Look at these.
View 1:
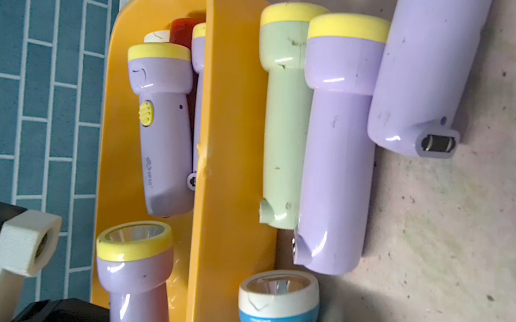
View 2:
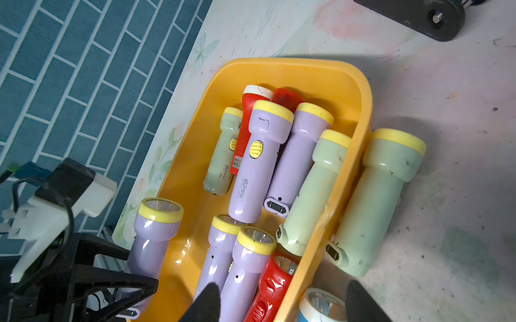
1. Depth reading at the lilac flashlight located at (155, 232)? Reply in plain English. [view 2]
0.241 m from the camera.
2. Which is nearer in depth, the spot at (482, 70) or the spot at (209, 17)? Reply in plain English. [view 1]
It's the spot at (482, 70).
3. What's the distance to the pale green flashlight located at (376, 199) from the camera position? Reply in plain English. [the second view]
The pale green flashlight located at (376, 199) sits about 0.169 m away.
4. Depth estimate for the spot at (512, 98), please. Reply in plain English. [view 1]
Approximately 0.135 m.
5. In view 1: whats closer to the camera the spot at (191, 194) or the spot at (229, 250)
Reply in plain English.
The spot at (229, 250).
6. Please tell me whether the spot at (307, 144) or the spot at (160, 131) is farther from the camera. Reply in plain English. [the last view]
The spot at (160, 131) lies farther out.
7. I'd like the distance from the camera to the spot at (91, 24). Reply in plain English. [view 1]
The spot at (91, 24) sits about 0.729 m away.
